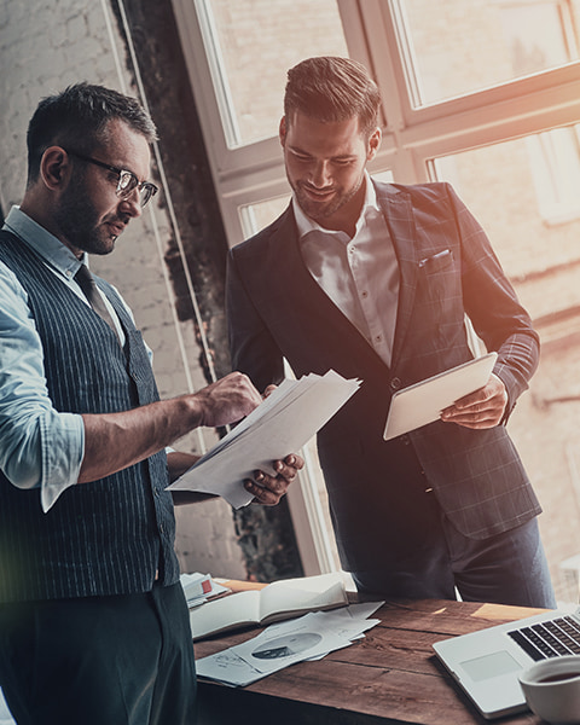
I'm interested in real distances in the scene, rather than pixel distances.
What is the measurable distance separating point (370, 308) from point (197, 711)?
1014mm

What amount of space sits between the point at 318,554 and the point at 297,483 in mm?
308

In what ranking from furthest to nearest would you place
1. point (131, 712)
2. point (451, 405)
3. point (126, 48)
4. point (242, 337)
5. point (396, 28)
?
point (126, 48), point (396, 28), point (242, 337), point (451, 405), point (131, 712)

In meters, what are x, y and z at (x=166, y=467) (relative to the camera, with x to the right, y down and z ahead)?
(-0.27, 0.23, 1.77)

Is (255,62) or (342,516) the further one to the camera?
(255,62)

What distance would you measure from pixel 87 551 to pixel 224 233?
209 centimetres

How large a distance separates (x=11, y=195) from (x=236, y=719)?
2795 millimetres

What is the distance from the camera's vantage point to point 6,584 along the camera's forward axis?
1.40 meters

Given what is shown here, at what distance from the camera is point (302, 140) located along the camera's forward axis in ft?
6.52

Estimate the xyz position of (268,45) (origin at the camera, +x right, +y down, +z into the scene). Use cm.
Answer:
(-8, -125, 319)

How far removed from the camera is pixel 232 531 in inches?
132

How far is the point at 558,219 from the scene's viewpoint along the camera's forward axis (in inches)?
102

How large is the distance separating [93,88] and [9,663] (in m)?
1.14

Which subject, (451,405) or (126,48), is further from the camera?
(126,48)

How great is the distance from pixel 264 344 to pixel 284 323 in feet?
0.36

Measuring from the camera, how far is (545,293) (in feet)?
8.77

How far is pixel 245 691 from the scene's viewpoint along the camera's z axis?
66.7 inches

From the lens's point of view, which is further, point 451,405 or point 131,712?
point 451,405

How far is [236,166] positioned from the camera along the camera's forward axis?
3.22 meters

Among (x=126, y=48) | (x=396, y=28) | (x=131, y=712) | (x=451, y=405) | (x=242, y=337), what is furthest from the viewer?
(x=126, y=48)

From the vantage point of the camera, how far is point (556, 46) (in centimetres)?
241

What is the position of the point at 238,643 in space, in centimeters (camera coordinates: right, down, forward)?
(-13, 70, 201)

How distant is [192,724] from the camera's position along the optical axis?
5.43 ft
